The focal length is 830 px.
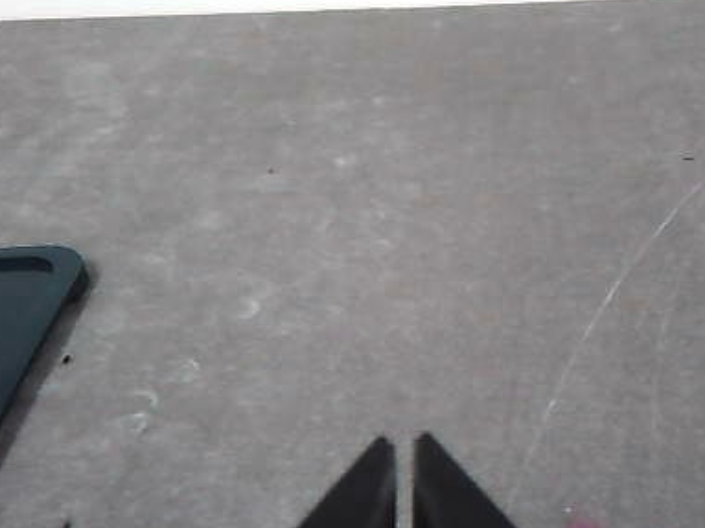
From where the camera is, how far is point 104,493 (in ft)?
0.896

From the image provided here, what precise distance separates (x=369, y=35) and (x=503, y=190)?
10.32 inches

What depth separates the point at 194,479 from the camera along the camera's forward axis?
275 millimetres

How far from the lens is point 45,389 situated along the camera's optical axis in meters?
0.318

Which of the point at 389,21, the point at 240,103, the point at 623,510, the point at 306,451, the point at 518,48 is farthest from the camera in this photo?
the point at 389,21

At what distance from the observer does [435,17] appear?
66.5 centimetres

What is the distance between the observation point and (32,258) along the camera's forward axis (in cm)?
38.4

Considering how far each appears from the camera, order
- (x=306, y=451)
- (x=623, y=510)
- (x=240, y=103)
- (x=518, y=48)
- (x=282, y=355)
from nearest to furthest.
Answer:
1. (x=623, y=510)
2. (x=306, y=451)
3. (x=282, y=355)
4. (x=240, y=103)
5. (x=518, y=48)

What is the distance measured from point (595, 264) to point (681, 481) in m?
0.124

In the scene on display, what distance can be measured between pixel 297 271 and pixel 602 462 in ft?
0.532

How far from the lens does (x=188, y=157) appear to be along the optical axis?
477mm

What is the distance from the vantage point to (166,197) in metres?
0.440

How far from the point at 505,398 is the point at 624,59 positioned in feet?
1.158

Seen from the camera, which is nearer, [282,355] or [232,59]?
[282,355]

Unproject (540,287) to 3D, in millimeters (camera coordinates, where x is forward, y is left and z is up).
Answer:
(348, -80, -10)

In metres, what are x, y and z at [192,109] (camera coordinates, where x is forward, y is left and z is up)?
(0.536, 0.102, 0.099)

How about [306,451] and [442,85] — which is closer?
[306,451]

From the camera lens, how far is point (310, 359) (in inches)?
12.64

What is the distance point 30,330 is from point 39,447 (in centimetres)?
6.3

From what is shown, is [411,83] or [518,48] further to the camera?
[518,48]

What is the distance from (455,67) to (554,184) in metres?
0.179

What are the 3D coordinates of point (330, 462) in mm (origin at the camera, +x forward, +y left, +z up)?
(276, 7, -66)

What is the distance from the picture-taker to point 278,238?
1.307 feet
